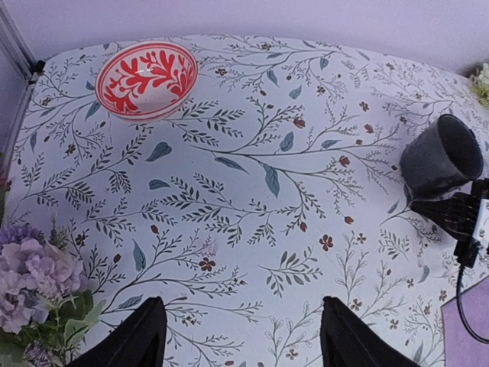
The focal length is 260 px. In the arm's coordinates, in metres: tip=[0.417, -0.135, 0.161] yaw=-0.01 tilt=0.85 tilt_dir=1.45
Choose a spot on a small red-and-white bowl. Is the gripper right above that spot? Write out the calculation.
Small red-and-white bowl: pixel (147, 80)
Where the gripper would land: (223, 295)
Error right in the image ≈ -0.104 m
Error up in the image ≈ 0.241 m
Image right, in the arm's axes = (cos(yaw), sin(yaw)) = (cos(-0.01), sin(-0.01)) = (1.000, -0.010)
Image up, in the arm's axes = (-sin(yaw), cos(yaw)) = (0.010, 1.000)
Move = error right * image right + error up * image up = -0.104 * (1.000, -0.010) + 0.241 * (0.010, 1.000) = (-0.102, 0.242) m
New position = tip + move = (0.417, -0.135) + (-0.102, 0.242) = (0.315, 0.107) m
Distance to move = sqrt((-0.102)^2 + 0.242^2) = 0.263 m
Lined up (within 0.02 m)? 0.263 >= 0.02, so no
